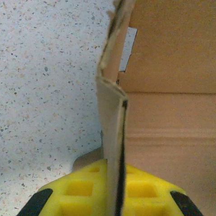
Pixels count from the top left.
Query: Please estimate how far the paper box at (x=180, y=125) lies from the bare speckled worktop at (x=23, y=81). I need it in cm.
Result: 18
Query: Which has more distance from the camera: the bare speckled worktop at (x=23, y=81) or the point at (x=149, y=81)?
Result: bare speckled worktop at (x=23, y=81)
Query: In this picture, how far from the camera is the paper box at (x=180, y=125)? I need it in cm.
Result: 19
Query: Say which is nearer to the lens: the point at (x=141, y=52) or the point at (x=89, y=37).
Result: point at (x=141, y=52)
